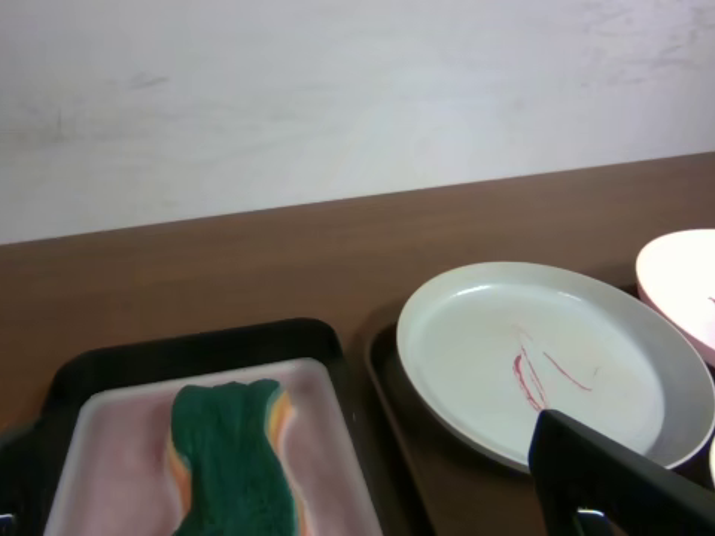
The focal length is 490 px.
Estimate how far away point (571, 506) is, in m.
0.08
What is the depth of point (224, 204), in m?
0.62
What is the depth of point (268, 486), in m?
0.24
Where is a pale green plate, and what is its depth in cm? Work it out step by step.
Position in the image: (557, 359)
Edge pixels: (405, 370), (702, 361)
Span in the image = √((702 − 405)² + (370 − 361)²) = 297 px
Physical span ≈ 18.4 cm
Distance = focal length × physical span ÷ span in the image = 490 × 18.4 ÷ 297 = 30.4 cm
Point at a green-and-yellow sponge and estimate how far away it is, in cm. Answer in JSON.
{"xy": [236, 457], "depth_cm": 25.8}
